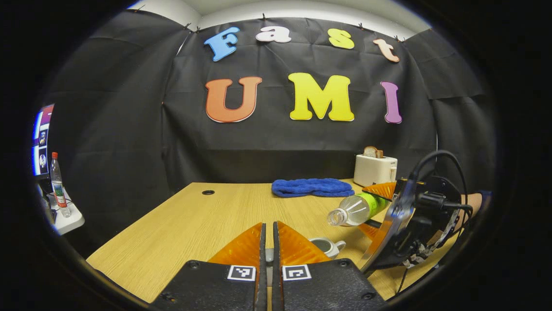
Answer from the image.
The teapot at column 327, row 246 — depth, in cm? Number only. 19.1
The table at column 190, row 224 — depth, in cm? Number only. 31.6
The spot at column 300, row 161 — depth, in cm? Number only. 72.2
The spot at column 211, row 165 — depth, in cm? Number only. 72.0
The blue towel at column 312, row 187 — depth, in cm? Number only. 57.5
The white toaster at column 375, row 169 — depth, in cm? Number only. 54.4
